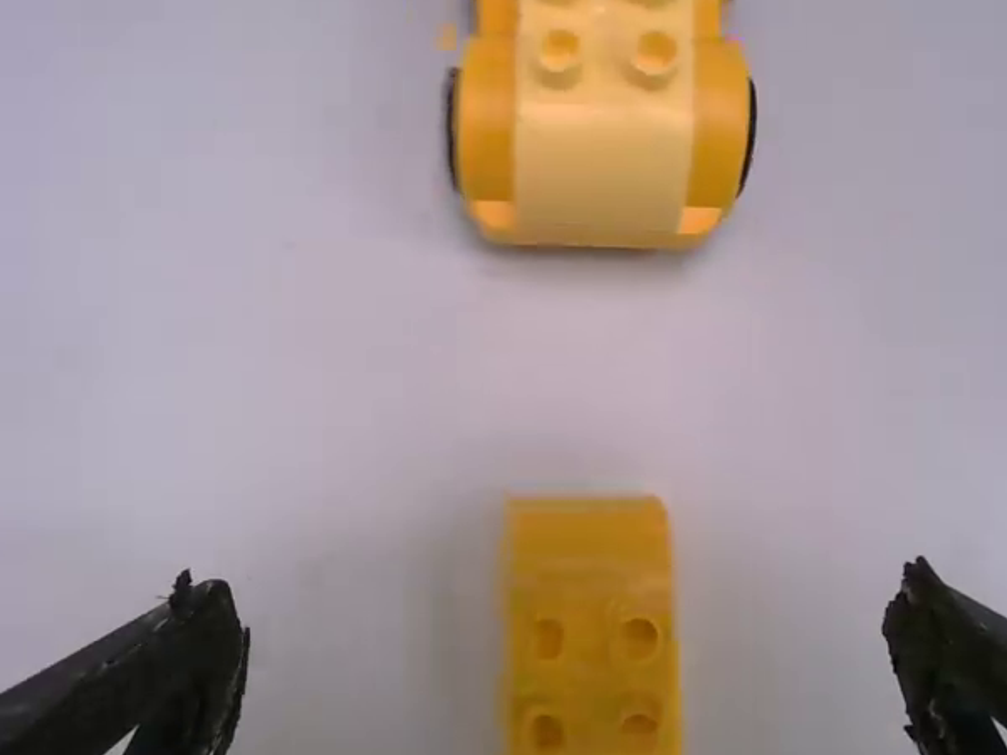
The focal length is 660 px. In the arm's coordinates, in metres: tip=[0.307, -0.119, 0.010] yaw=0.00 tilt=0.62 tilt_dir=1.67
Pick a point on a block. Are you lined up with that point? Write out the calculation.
Block: at (593, 641)
Where the gripper would land if lowered straight down: (563, 592)
Gap right in the picture ≈ 0.005 m
Gap up in the picture ≈ -0.009 m
Picture right, in the arm's axes = (cos(yaw), sin(yaw)) = (cos(0.00), sin(0.00)) = (1.000, 0.000)
Picture up, in the arm's axes = (-sin(yaw), cos(yaw)) = (0.000, 1.000)
Move = gap right × picture right + gap up × picture up = 0.005 × (1.000, 0.000) + (-0.009) × (0.000, 1.000) = (0.005, -0.009) m
Goal = tip + move = (0.307, -0.119) + (0.005, -0.009) = (0.312, -0.128) m
Distance to move = √(0.005² + (-0.009)²) = 0.010 m
Lined up (within 0.02 m)? 0.010 < 0.02, so yes
